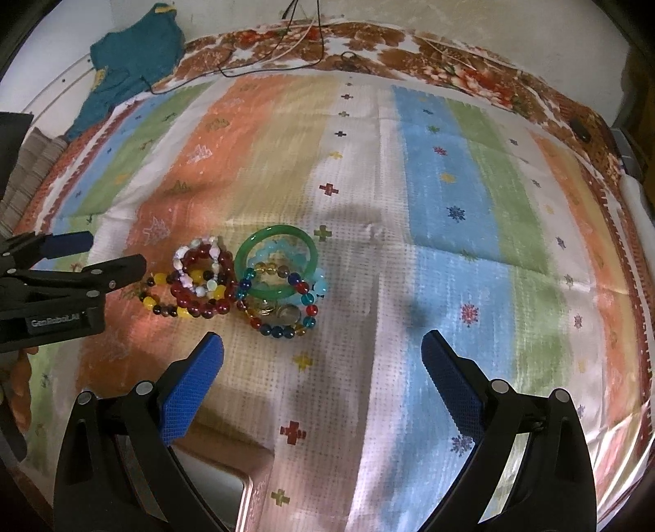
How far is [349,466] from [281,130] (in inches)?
14.88

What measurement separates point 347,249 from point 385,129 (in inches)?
8.28

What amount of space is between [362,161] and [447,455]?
1.016 feet

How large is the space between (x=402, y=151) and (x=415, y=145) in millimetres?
29

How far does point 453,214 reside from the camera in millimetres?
245

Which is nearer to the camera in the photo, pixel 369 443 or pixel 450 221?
pixel 369 443

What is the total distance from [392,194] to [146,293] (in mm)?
272

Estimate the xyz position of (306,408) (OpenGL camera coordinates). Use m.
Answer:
(-0.015, -0.104, -0.165)

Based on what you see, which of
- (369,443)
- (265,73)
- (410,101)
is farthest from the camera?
(265,73)

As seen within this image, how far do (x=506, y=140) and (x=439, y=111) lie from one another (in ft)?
0.462

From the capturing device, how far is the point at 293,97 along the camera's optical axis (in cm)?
34.9

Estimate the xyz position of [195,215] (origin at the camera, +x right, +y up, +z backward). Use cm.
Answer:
(-14.1, 5.6, -24.1)

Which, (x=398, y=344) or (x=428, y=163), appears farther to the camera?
(x=428, y=163)

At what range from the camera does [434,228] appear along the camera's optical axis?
0.235 metres

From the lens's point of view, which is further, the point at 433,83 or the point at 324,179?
the point at 433,83

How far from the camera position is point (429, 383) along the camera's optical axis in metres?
0.173

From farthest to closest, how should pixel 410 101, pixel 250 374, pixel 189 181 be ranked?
1. pixel 410 101
2. pixel 189 181
3. pixel 250 374

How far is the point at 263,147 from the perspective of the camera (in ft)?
0.947

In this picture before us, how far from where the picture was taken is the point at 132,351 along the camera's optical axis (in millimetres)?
173

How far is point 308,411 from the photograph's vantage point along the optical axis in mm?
164

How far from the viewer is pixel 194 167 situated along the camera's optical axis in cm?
27.7

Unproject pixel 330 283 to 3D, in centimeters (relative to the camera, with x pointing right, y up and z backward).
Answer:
(0.3, -1.3, -20.8)

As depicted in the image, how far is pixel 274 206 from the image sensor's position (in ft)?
0.792
